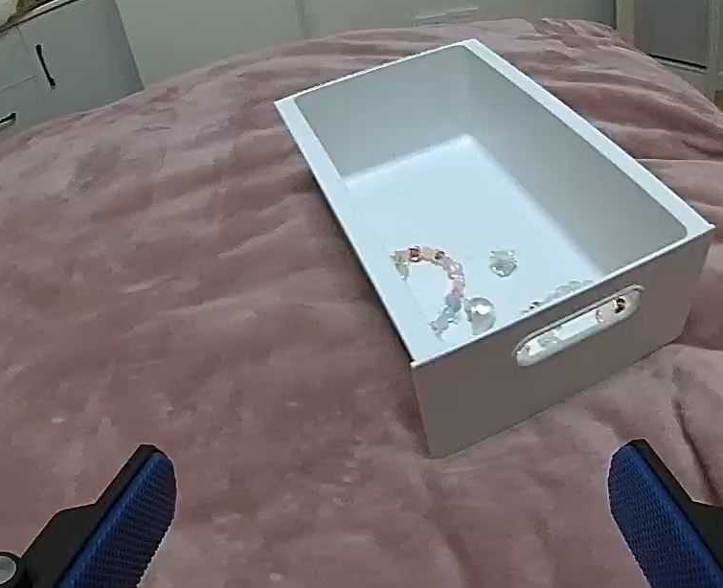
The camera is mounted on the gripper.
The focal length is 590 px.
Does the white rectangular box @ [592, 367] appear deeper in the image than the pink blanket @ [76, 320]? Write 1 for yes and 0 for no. 0
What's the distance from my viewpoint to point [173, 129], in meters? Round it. 0.64 meters.
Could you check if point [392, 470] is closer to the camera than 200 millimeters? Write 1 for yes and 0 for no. 0
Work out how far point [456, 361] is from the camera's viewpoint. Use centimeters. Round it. 27 centimeters.
